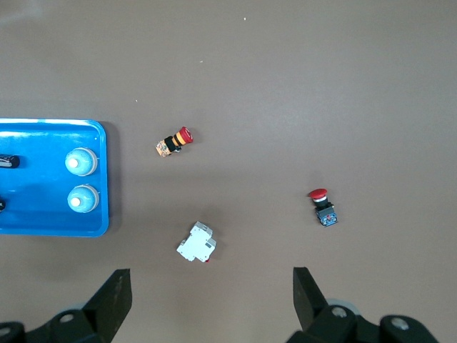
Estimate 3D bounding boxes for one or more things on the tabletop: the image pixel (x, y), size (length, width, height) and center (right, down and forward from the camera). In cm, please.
toy figurine: [325, 212]; [8.0, 3.9, 3.2]; [20.7, 7.8, 60.5] cm

